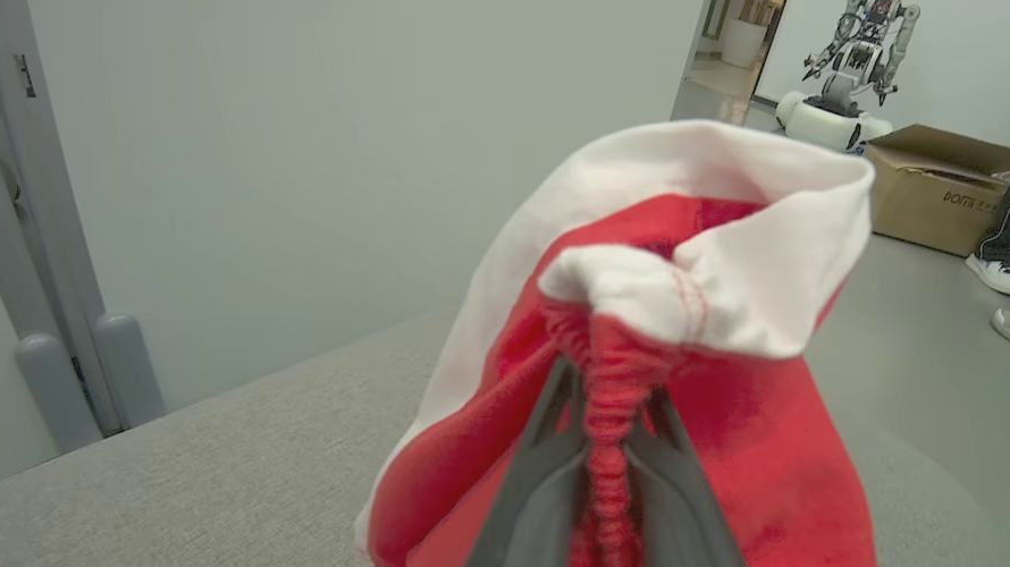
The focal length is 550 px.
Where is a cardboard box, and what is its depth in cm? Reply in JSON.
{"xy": [936, 167], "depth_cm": 208.2}
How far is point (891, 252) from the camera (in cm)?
212.0
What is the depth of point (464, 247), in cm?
92.7
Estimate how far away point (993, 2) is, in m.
2.987
